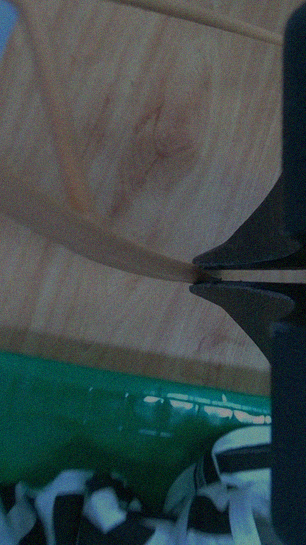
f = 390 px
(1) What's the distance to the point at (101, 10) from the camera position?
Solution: roughly 33.1 cm
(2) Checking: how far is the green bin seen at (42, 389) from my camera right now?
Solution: roughly 28.9 cm
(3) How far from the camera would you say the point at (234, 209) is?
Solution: roughly 32.2 cm
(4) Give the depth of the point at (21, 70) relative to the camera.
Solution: roughly 31.8 cm
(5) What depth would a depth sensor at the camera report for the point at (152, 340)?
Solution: roughly 30.4 cm
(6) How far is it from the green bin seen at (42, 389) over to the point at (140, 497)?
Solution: roughly 10.8 cm
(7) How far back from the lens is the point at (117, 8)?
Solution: roughly 33.2 cm
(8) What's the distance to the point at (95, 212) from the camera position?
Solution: roughly 31.0 cm
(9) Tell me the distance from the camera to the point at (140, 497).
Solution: roughly 28.4 cm
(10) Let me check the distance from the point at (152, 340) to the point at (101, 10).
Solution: roughly 28.4 cm
